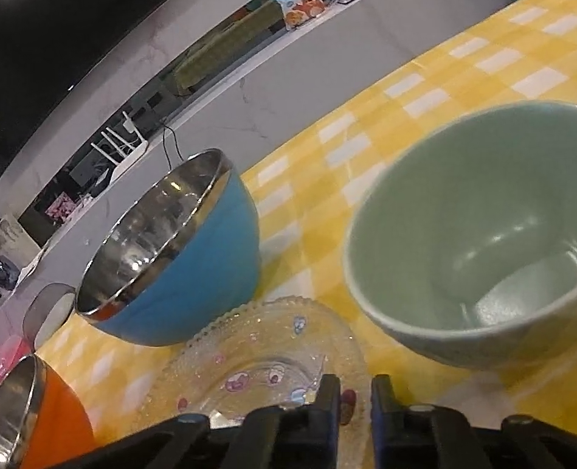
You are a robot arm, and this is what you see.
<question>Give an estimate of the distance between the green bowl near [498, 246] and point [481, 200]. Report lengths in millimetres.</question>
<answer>18</answer>
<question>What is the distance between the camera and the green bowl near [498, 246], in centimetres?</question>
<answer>15</answer>
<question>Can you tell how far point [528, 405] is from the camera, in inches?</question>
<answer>5</answer>
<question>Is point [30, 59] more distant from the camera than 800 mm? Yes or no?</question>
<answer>yes</answer>
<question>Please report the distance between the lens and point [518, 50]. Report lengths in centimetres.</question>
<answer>27</answer>
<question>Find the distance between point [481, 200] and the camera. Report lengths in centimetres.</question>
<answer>15</answer>
